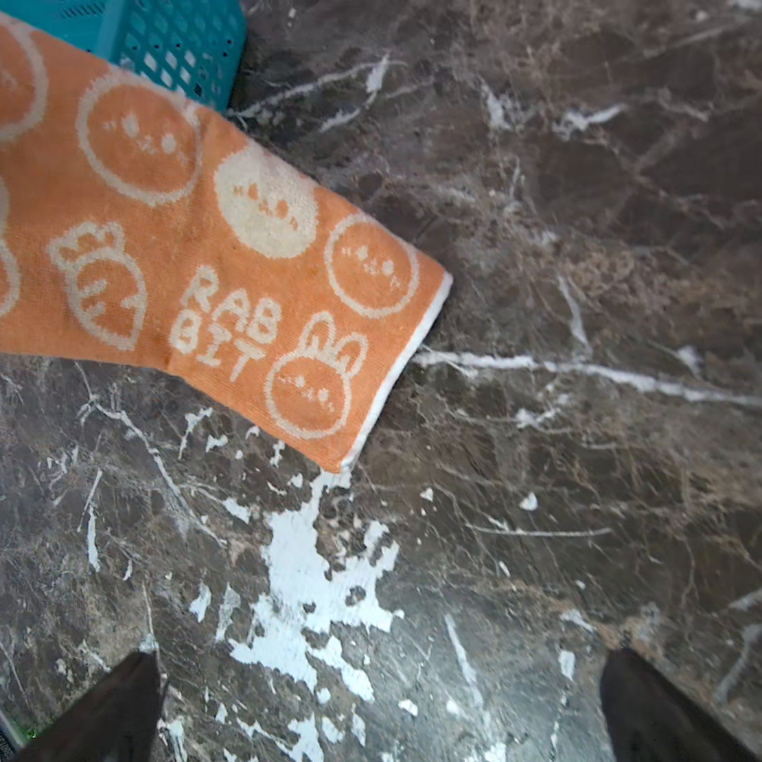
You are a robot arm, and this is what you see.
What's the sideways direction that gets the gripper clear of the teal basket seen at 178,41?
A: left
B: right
B: right
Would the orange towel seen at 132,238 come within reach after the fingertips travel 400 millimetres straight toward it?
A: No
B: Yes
B: Yes
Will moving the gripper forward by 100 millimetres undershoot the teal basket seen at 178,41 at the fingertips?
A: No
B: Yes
B: Yes
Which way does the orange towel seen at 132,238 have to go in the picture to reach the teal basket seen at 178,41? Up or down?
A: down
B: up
B: up
